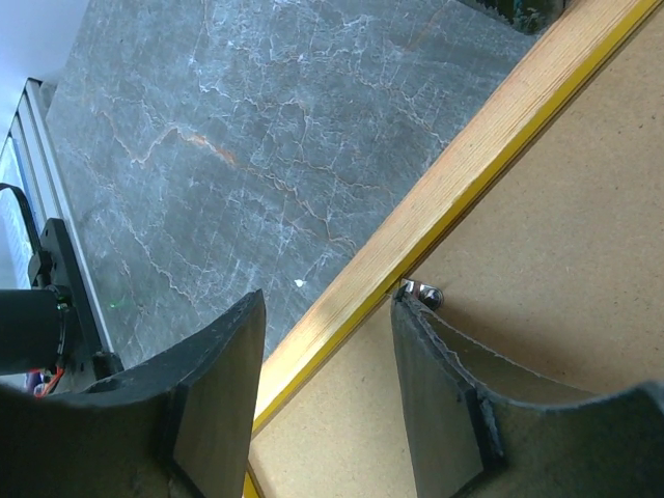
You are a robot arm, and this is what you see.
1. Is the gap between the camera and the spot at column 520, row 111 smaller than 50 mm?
no
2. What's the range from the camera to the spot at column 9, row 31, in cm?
Close to 46.4 cm.
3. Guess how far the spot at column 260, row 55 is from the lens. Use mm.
Looks like 233 mm.
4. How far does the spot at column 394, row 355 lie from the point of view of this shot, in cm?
Close to 15.5 cm.
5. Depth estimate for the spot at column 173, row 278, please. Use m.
Estimated at 0.269 m.
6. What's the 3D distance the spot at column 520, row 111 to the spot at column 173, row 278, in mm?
Straight line: 214 mm.
